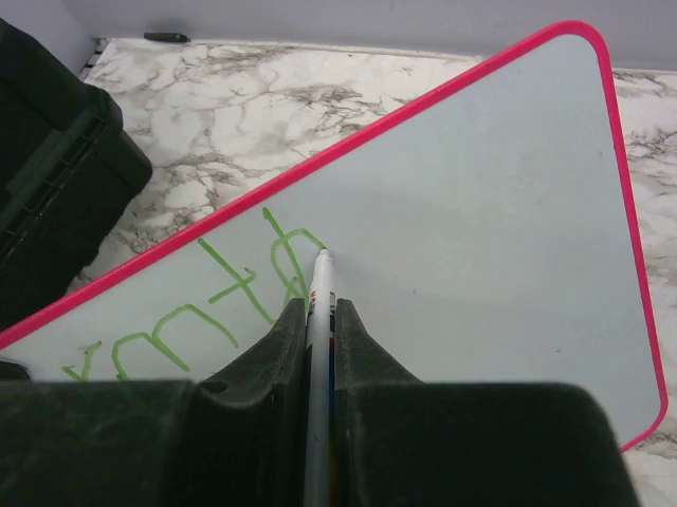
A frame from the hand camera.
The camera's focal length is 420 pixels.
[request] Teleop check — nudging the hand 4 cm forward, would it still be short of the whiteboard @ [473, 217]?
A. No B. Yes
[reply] B
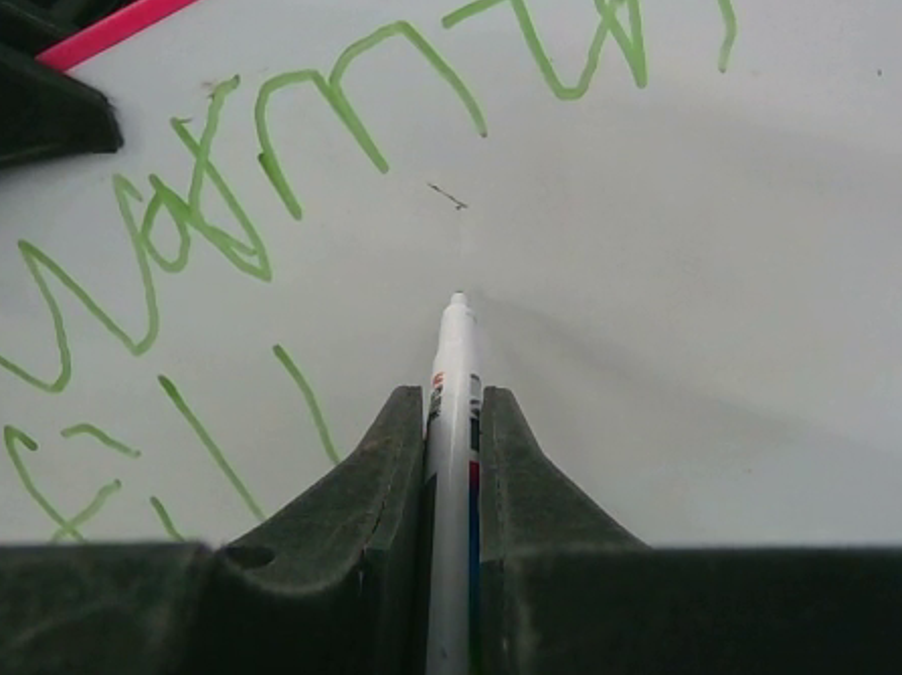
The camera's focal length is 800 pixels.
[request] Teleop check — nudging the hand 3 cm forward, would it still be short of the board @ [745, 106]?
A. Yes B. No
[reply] A
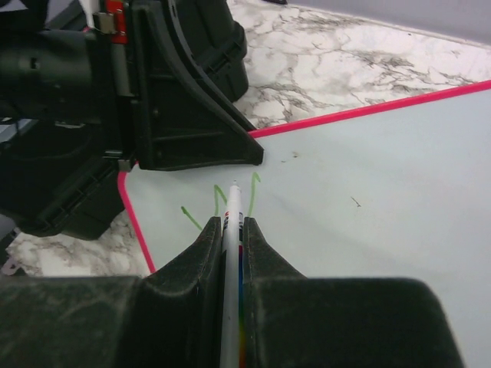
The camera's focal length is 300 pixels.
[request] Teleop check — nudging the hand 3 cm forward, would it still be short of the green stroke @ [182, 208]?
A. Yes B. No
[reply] A
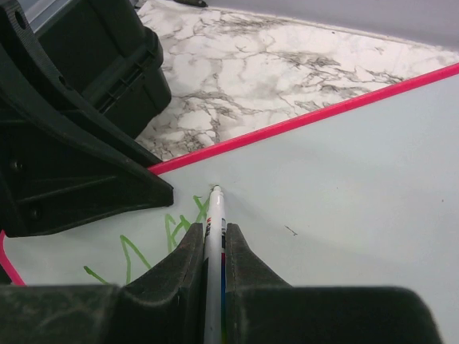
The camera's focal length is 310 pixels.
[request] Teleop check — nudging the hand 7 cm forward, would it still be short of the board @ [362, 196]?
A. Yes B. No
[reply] B
